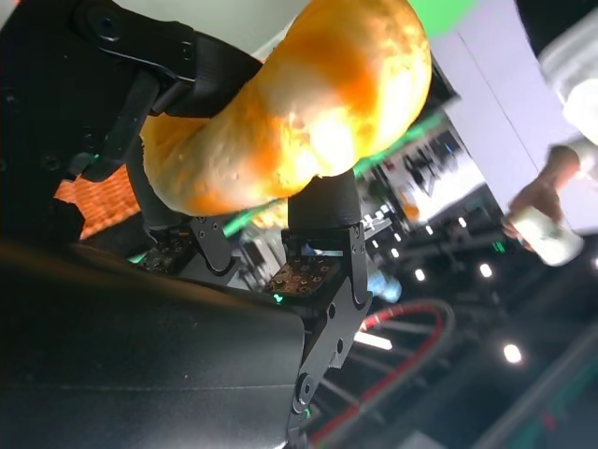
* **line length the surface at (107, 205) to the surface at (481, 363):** 368.2 centimeters.
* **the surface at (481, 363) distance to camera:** 329.1 centimeters.
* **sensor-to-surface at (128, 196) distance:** 38.9 centimeters.
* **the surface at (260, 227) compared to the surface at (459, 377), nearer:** The surface at (260, 227).
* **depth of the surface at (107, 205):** 37.8 centimeters.
